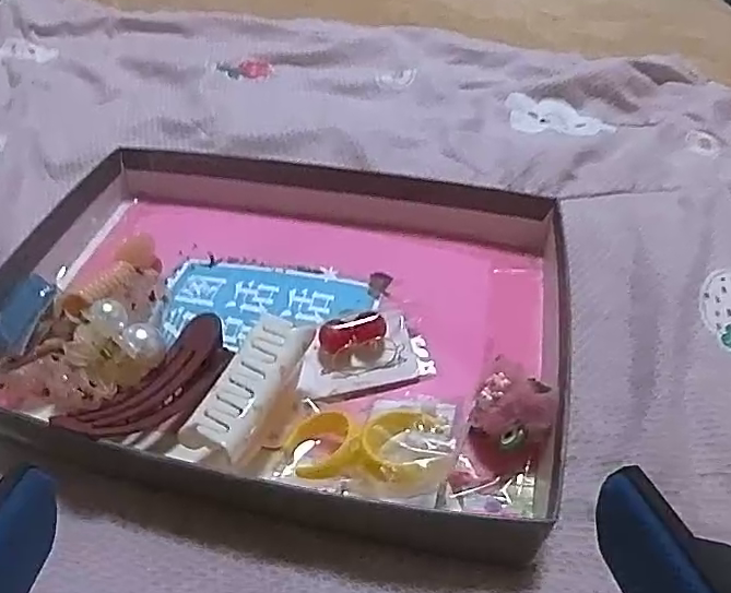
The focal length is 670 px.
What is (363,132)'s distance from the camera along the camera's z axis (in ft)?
1.66

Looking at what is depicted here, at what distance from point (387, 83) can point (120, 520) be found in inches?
17.27

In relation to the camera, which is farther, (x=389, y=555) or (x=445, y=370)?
(x=445, y=370)

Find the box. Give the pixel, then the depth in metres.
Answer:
(332, 179), 0.428 metres

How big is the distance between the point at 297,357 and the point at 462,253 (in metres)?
0.16

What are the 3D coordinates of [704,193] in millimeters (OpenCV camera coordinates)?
(258, -77, 461)

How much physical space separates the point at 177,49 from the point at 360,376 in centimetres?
47.4

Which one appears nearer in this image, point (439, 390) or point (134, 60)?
point (439, 390)

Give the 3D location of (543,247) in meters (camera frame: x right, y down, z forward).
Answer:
(0.114, -0.031, 0.417)

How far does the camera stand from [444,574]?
0.846 feet

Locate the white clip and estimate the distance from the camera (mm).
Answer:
(252,391), 284 mm

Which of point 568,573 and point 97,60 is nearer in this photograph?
point 568,573

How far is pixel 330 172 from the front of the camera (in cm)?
42.6

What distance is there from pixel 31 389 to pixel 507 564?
23.9cm

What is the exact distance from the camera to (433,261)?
0.41m

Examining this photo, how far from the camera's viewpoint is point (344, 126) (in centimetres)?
51.5

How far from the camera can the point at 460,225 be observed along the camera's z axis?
42.4cm

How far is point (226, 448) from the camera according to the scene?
26.6 centimetres

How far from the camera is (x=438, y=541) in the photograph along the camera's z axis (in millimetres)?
255
